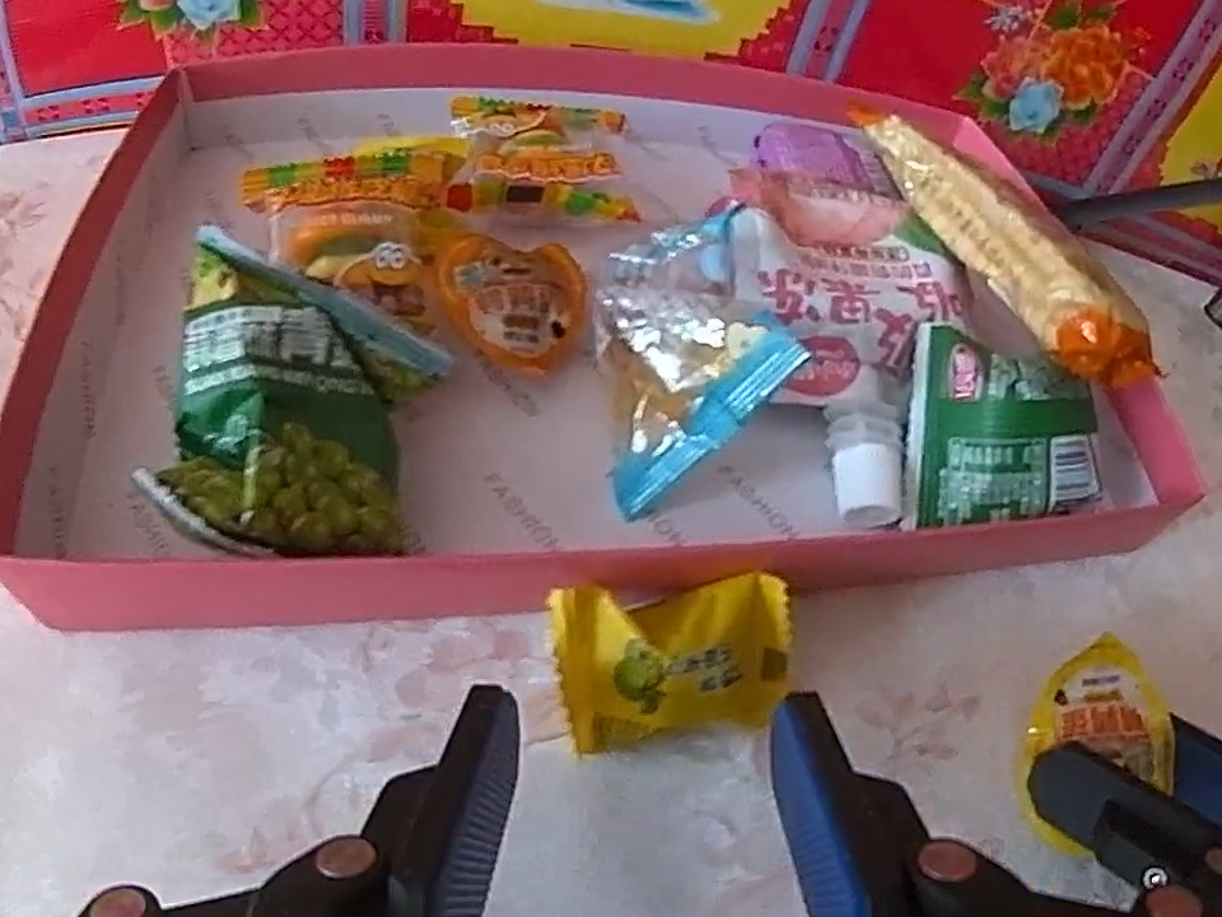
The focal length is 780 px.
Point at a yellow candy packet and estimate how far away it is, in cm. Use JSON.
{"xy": [709, 653], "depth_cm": 13.0}
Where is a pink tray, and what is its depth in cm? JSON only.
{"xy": [73, 591], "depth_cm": 10.8}
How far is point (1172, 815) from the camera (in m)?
0.11
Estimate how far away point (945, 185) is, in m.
0.17
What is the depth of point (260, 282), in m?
0.13
